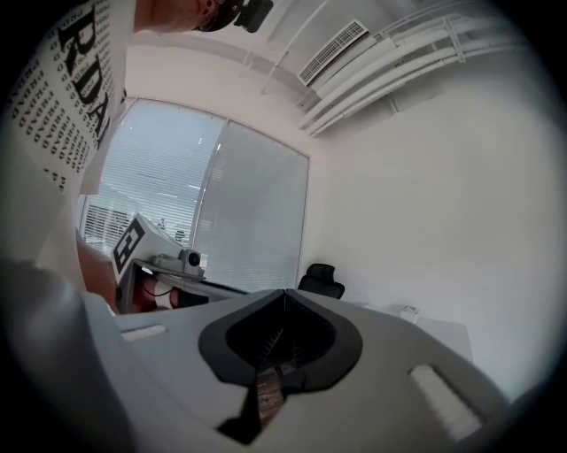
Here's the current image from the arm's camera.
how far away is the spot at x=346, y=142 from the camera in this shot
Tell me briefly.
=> 1.68 m from the camera.
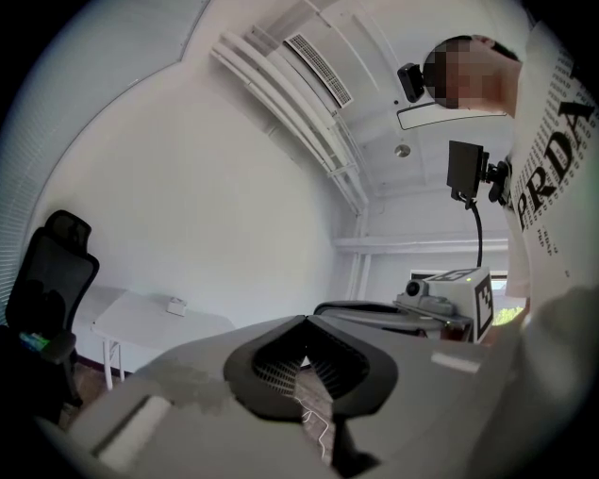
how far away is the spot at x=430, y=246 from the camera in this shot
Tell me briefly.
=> 1.51 m from the camera.
